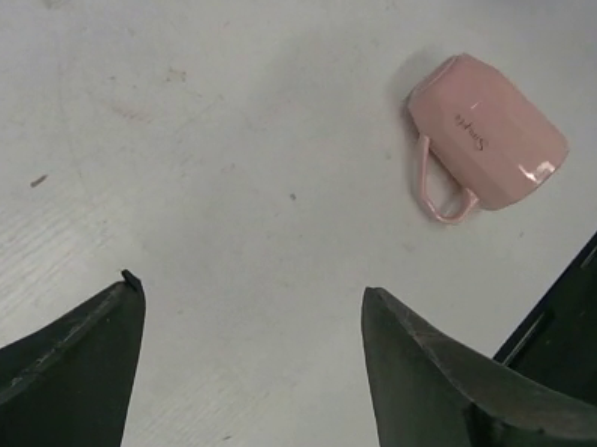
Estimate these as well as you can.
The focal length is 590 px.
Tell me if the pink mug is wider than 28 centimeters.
no

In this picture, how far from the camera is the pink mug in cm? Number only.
44.9

